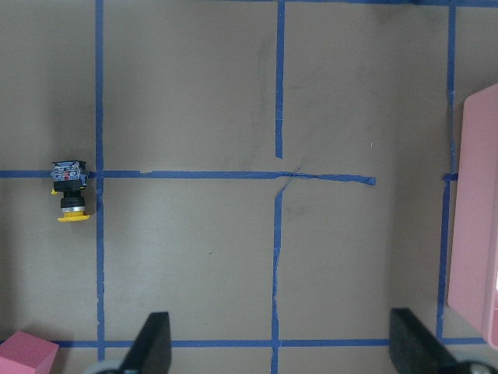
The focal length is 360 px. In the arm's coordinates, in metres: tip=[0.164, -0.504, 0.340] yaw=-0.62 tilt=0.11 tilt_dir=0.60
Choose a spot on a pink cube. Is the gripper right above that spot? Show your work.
Pink cube: pixel (26, 354)
Spot straight below the gripper: (252, 231)
Gap right in the picture: about -0.293 m
Gap up in the picture: about -0.145 m
Picture right, in the arm's axes = (cos(yaw), sin(yaw)) = (cos(-0.62), sin(-0.62)) = (0.814, -0.581)
Picture up, in the arm's axes = (-sin(yaw), cos(yaw)) = (0.581, 0.814)
Move = gap right * picture right + gap up * picture up = -0.293 * (0.814, -0.581) + (-0.145) * (0.581, 0.814) = (-0.323, 0.052) m
Goal = tip + move = (0.164, -0.504) + (-0.323, 0.052) = (-0.159, -0.452) m
Distance to move = sqrt((-0.323)^2 + 0.052^2) = 0.327 m
Lined up (within 0.02 m)? 0.327 >= 0.02, so no
